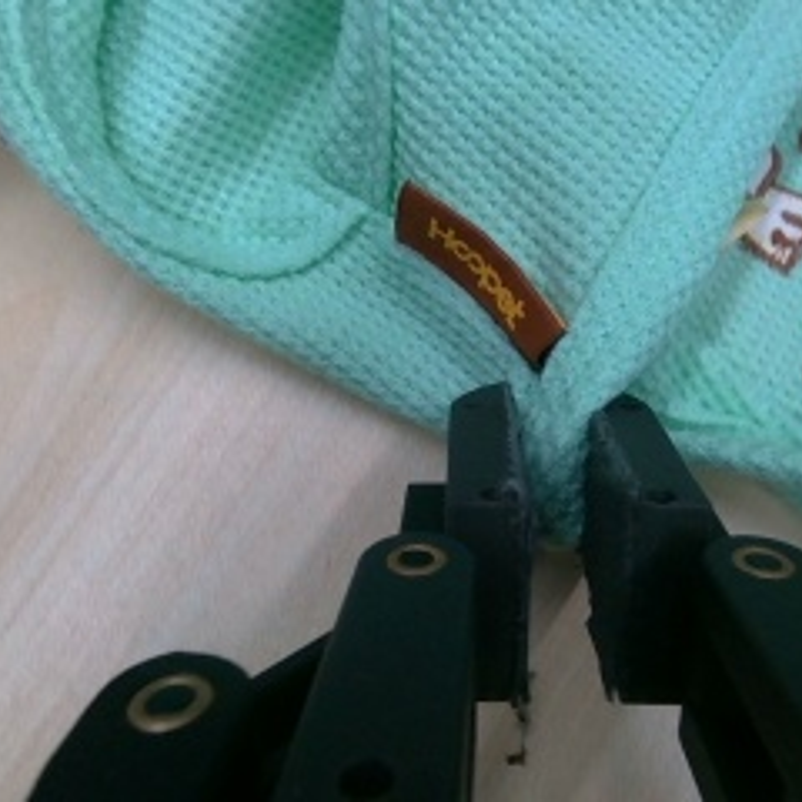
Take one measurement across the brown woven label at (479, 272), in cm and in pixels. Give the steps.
True size ≈ 2.9 cm
Edges: (398, 194), (554, 345)
Apparent size = sqrt((554 - 398)^2 + (345 - 194)^2) = 217 px
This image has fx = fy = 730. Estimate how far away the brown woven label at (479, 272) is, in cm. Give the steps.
Depth = focal length * true size / apparent size = 730 * 2.9 / 217 = 9.8 cm
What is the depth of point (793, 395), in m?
0.100
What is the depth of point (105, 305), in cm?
12.4
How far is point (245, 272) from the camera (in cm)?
10.0
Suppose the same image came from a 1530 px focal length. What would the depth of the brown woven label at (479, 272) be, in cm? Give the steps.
Depth = focal length * true size / apparent size = 1530 * 2.9 / 217 = 20.4 cm
